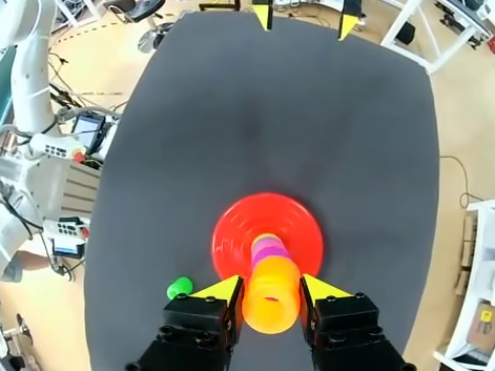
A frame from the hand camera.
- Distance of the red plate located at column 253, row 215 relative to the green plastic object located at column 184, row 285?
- 15.3 cm
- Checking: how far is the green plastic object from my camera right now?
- 29.6 cm
